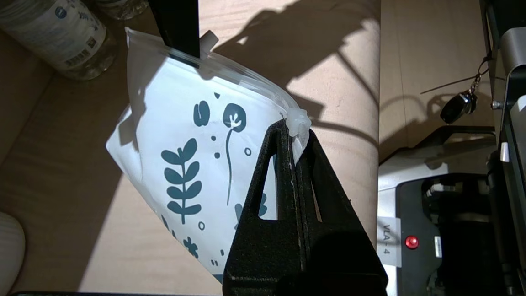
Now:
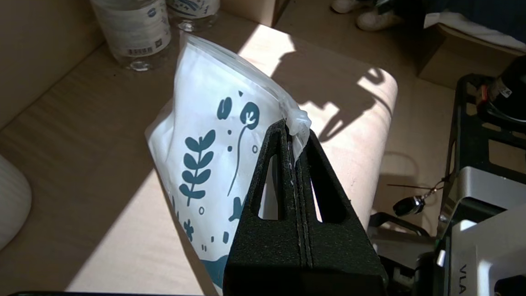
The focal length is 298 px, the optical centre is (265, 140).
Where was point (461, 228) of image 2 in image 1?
[520, 108]
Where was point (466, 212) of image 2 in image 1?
[521, 86]
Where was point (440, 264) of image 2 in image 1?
[506, 159]
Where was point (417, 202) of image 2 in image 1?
[466, 99]
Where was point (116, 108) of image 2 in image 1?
[80, 123]
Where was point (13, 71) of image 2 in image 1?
out of view
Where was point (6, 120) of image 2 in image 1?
out of view
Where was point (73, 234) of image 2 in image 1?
[67, 256]
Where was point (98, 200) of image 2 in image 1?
[81, 217]
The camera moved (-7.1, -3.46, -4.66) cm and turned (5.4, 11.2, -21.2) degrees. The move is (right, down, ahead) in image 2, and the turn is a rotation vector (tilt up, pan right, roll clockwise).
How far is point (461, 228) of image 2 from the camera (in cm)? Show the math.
In image 1: (520, 108)
Lens distortion: small
With the camera's turn undone = (520, 108) rotated by (-5.4, -11.2, 21.2) degrees = (425, 211)
Disparity in x = 425 - 461 = -36 px
Pixels from centre = 425 - 265 = 160 px
Depth = (focal length * move right - pixels from centre * move ahead) / disparity = (298 * (-7.1) - 160 * (-4.66)) / (-36) = (-2115.8 - (-745.6)) / (-36) = -1370.2 / (-36) = 38.1 cm
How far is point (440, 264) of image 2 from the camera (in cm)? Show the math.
In image 1: (506, 159)
Lens distortion: small
With the camera's turn undone = (506, 159) rotated by (-5.4, -11.2, 21.2) degrees = (402, 251)
Disparity in x = 402 - 440 = -38 px
Pixels from centre = 402 - 265 = 137 px
Depth = (focal length * move right - pixels from centre * move ahead) / disparity = (298 * (-7.1) - 137 * (-4.66)) / (-38) = (-2115.8 - (-638.42)) / (-38) = -1477.38 / (-38) = 38.9 cm
